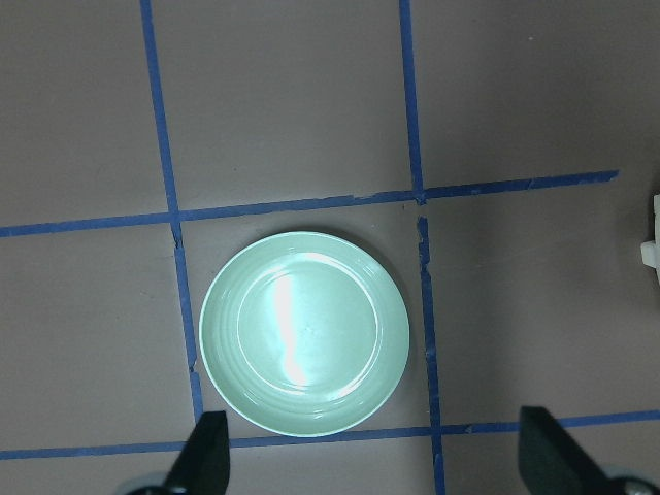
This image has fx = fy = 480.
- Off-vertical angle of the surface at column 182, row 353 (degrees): 90
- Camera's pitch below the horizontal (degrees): 82
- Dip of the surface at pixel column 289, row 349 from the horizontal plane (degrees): 1
